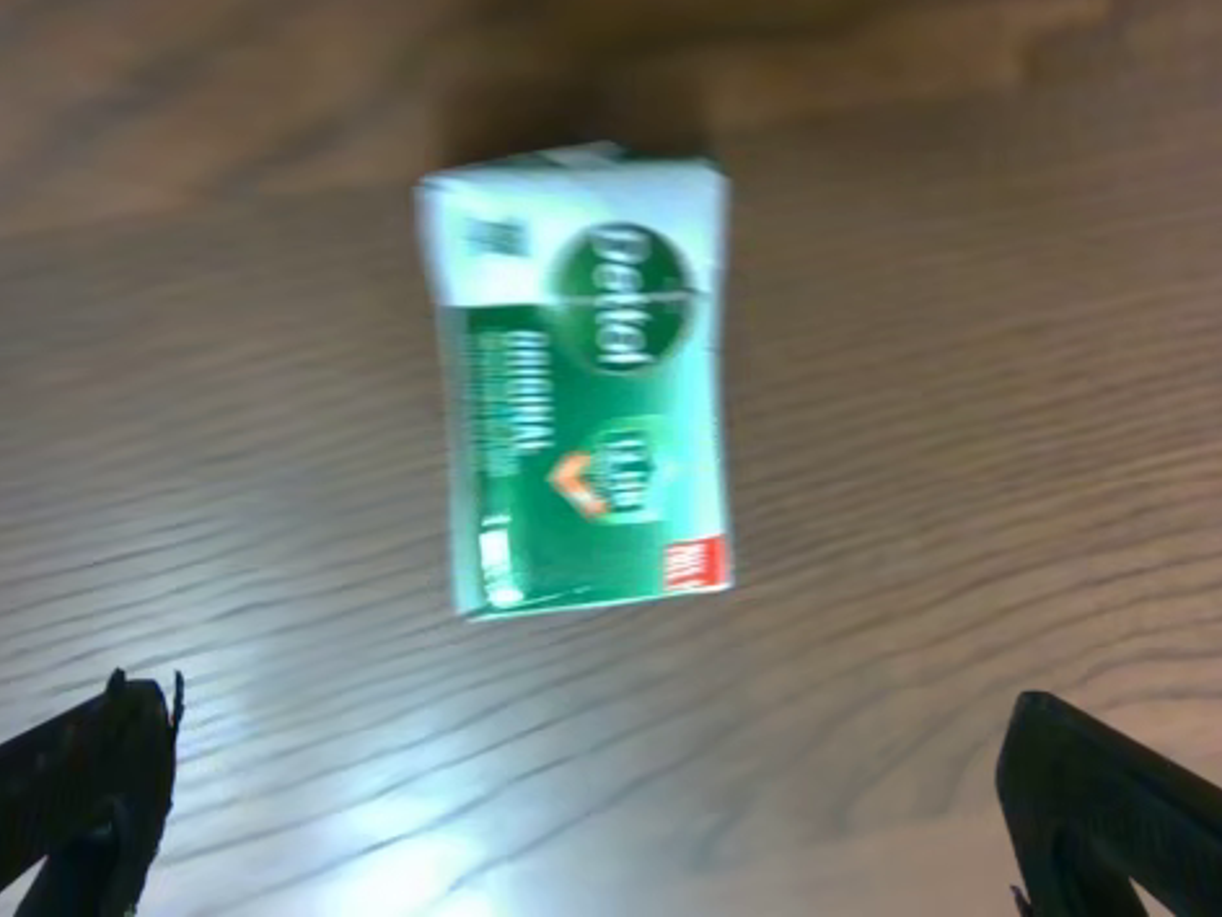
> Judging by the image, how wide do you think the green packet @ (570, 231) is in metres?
0.051 metres
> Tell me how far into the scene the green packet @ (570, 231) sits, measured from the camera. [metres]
0.153 metres
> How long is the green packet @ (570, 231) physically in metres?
0.088 metres
